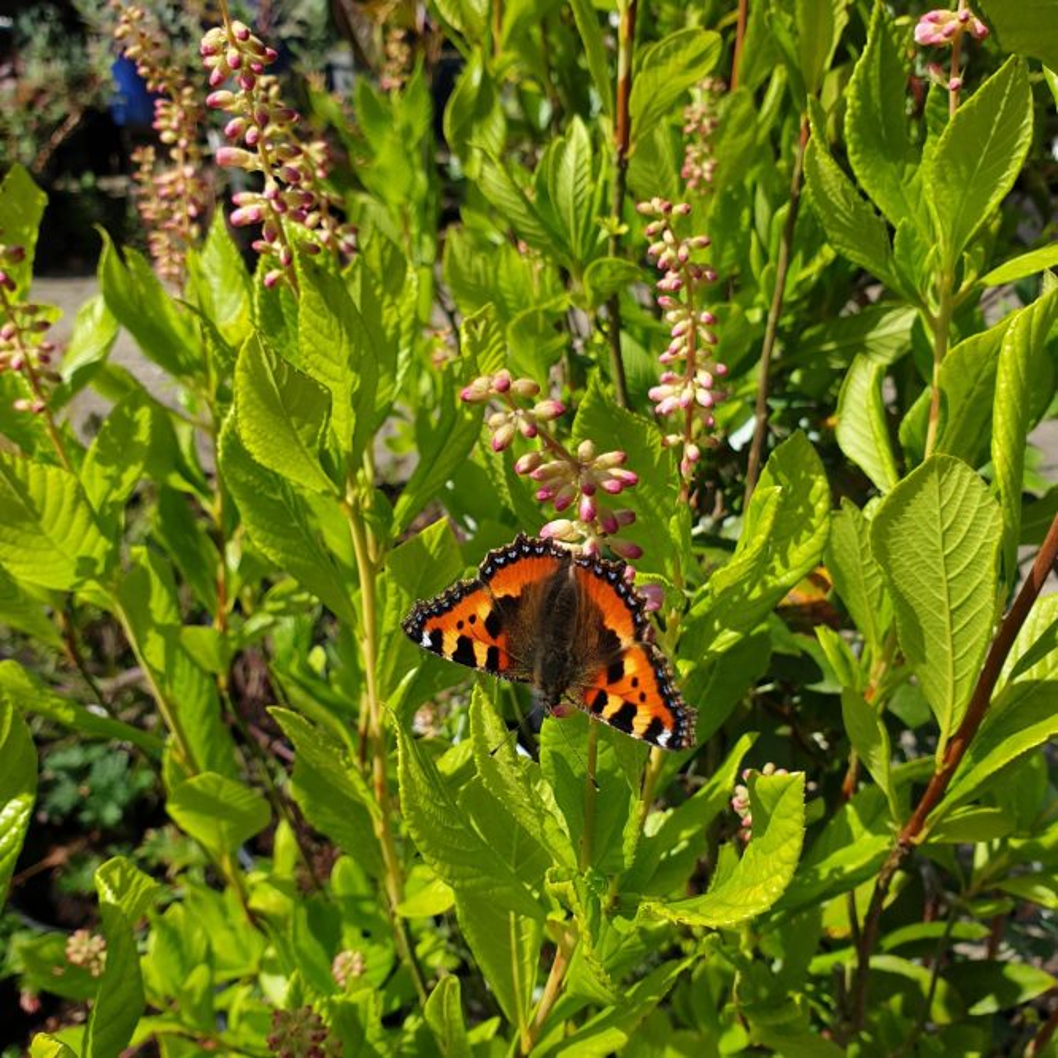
> From the camera, how far is the point at (293, 404)?
approximately 29.6 centimeters
> Is the plant stem at (382, 744) further back in the scene than the large leaf at (941, 577)? Yes or no?
yes
> What is the distance between the camera and the flower bud cluster at (683, 332)?
approximately 32.1 centimeters
> Is the point at (561, 583) in excess of 20 centimeters from the lens? Yes or no?
yes
> What's the range from the camera to the point at (977, 582)?
approximately 28.1 centimeters
